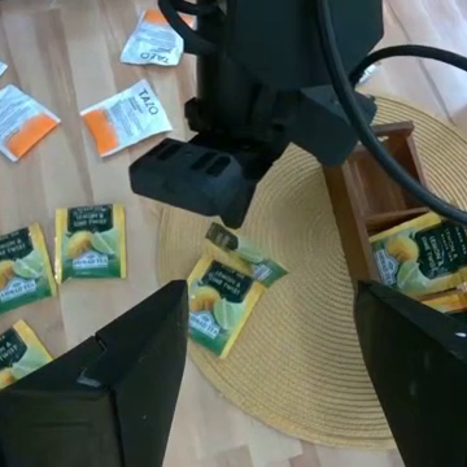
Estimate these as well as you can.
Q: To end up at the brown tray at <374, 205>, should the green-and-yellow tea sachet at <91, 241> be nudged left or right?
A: Right.
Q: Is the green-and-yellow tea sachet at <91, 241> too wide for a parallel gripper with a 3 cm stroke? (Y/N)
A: Y.
